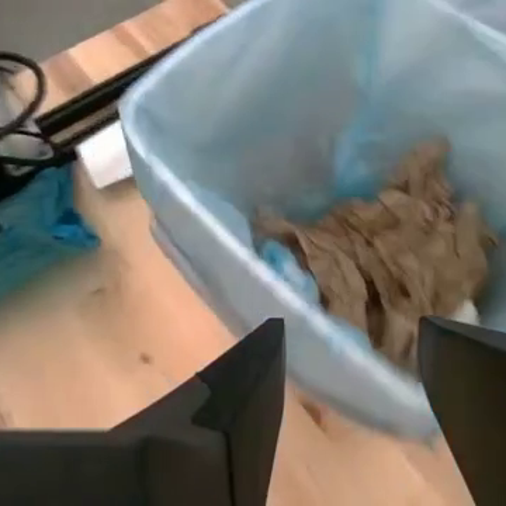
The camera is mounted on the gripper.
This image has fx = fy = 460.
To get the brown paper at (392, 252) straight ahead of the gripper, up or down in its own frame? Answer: down
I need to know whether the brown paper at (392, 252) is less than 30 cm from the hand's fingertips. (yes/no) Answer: yes
